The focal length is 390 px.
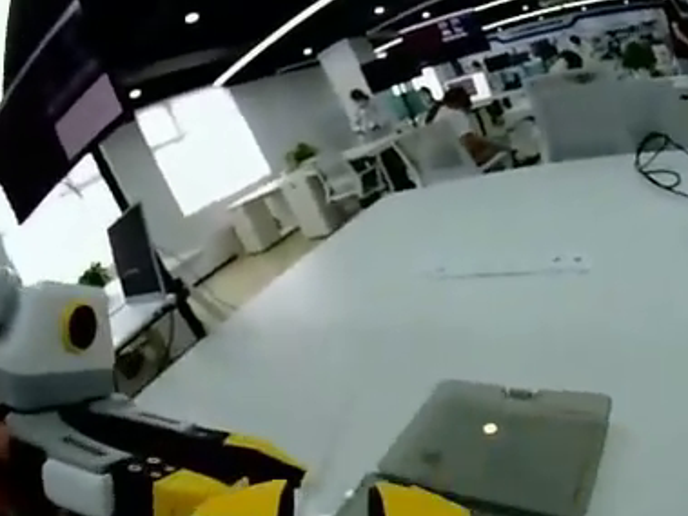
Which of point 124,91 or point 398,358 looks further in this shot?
point 124,91

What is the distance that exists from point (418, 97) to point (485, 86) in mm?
1096

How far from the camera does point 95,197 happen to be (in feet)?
13.68

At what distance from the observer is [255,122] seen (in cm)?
576.1

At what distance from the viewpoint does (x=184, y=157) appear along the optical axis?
4995mm

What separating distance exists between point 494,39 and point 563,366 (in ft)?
22.45

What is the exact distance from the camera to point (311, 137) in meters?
6.36

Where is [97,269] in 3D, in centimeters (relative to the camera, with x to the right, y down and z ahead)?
(-211.4, 3.3, 282.0)

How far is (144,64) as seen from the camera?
4001 millimetres

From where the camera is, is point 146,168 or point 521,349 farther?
point 146,168

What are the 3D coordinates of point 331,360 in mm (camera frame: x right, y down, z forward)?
(-17, 141, 514)

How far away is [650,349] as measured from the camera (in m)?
0.28

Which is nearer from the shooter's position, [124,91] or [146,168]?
[124,91]

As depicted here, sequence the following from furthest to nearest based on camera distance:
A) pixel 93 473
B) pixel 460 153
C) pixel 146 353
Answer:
pixel 146 353 > pixel 460 153 > pixel 93 473

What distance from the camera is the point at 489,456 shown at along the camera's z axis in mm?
243

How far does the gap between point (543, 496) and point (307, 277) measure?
0.74 metres

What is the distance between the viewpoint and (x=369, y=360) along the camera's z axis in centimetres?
47.4

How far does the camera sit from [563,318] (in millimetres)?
383

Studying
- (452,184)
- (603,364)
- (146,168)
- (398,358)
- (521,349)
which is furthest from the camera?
(146,168)

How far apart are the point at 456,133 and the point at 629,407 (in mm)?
1932

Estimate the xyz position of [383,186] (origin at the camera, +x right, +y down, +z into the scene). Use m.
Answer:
(0.389, -0.708, 3.716)

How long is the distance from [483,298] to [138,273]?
0.81 metres

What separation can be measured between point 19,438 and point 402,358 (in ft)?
1.33
